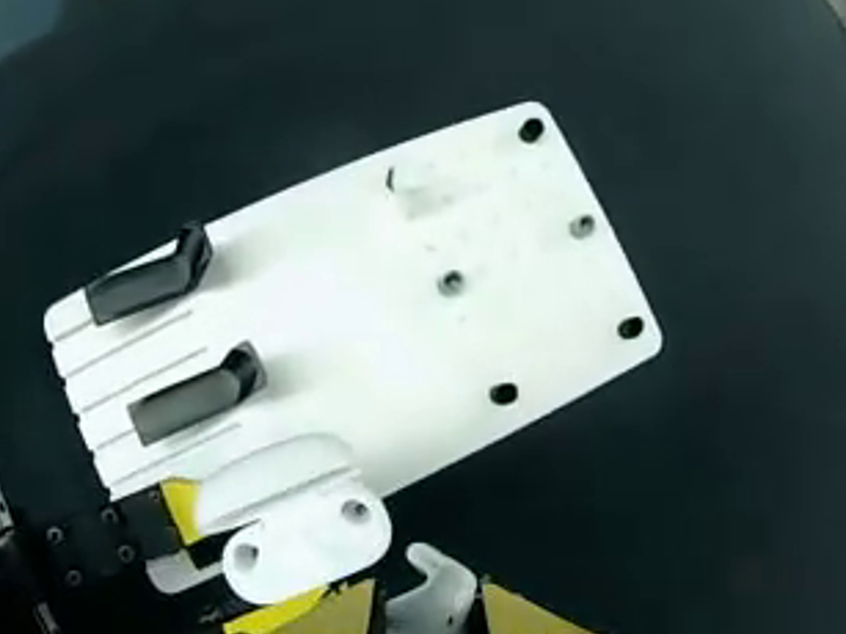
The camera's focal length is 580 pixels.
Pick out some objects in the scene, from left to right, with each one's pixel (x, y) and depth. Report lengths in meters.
black handle: [117, 296]; 0.237 m
black handle: [163, 414]; 0.237 m

